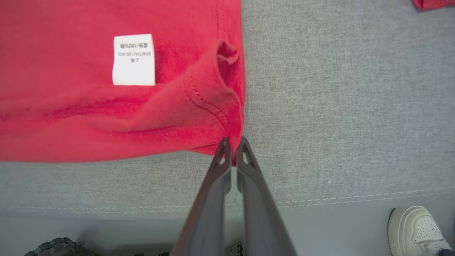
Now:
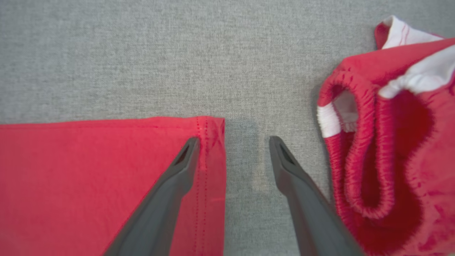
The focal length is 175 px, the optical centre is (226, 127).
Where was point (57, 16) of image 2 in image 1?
out of view
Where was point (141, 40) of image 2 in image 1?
out of view
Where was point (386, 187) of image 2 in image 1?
out of view
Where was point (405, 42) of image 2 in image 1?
out of view
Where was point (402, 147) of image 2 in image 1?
out of view
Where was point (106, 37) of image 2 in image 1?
out of view
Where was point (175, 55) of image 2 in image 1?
out of view
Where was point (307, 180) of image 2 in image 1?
on the gripper
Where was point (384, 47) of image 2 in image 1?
out of view
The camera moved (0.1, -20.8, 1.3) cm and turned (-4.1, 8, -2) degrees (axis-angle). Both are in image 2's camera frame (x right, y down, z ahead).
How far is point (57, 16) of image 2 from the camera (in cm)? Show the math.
Match in image 1: out of view, so can't triangulate
Estimated depth ≈ 10.7 cm
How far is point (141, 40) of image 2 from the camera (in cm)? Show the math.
Match in image 1: out of view, so can't triangulate
Estimated depth ≈ 11.1 cm
